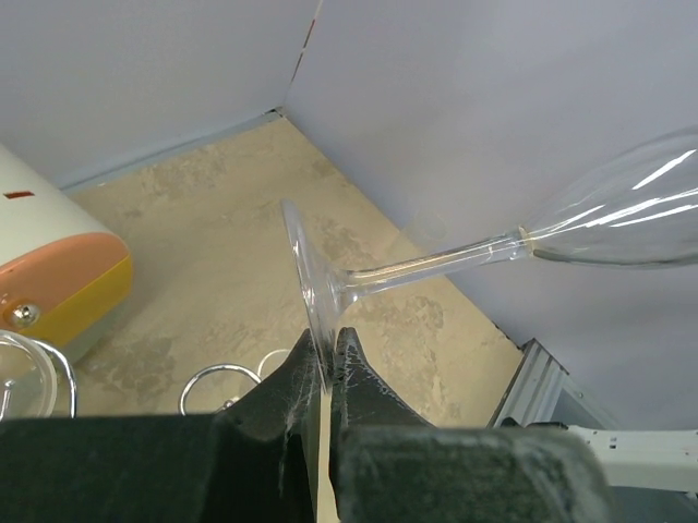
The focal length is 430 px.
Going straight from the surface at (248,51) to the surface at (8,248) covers 56 cm.
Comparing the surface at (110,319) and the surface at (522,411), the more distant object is the surface at (522,411).
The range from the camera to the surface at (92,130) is 59 cm.
